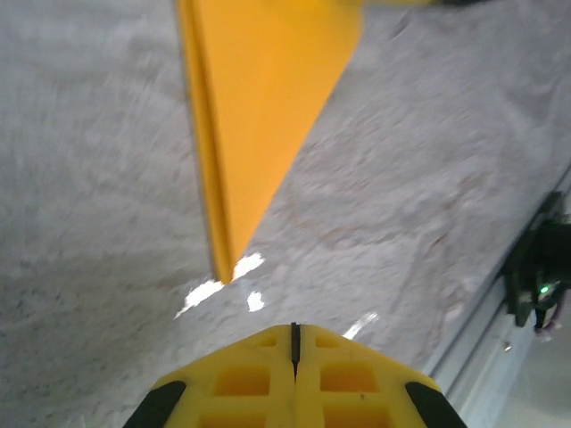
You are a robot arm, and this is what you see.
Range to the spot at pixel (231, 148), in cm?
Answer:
11.9 centimeters.
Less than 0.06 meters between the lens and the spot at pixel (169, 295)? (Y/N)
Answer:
N.
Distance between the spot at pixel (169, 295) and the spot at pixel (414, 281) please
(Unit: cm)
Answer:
14.9 centimeters.
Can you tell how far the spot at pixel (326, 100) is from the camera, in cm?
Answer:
15.2 centimeters.
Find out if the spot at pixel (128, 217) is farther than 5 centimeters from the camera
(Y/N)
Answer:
Y.
